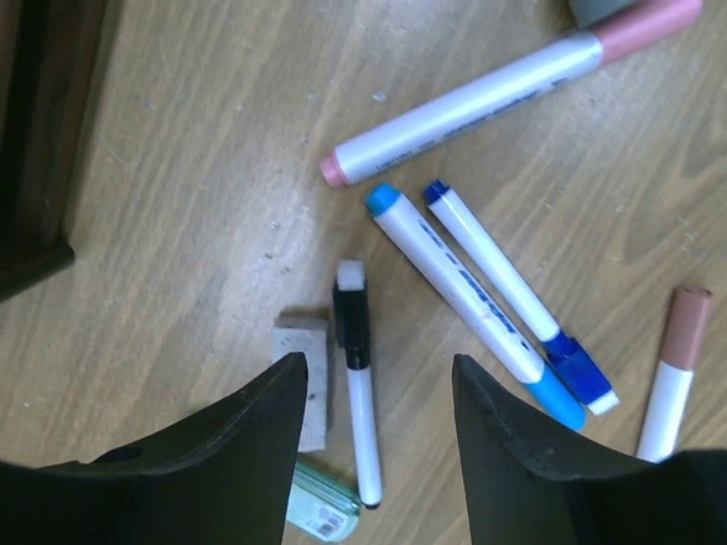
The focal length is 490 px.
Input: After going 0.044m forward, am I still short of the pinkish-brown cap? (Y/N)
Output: N
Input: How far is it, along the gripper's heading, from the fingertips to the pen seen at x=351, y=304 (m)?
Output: 0.027m
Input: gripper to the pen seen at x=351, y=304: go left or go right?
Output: left
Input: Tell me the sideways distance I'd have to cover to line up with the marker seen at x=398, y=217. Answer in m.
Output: right: 0.006m
